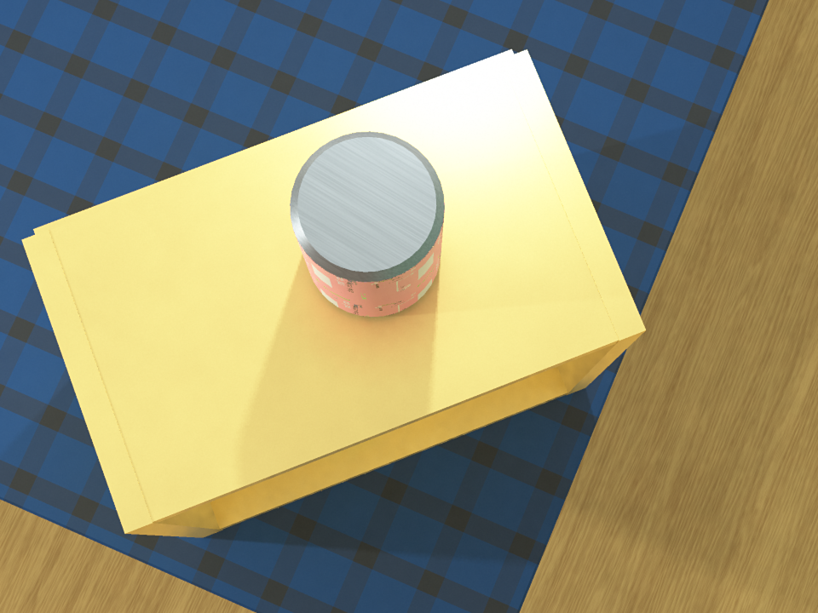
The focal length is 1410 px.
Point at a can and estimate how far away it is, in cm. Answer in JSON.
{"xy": [369, 222], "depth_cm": 66.6}
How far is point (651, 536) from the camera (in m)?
1.852
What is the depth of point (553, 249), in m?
0.776
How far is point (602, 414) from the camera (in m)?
1.880
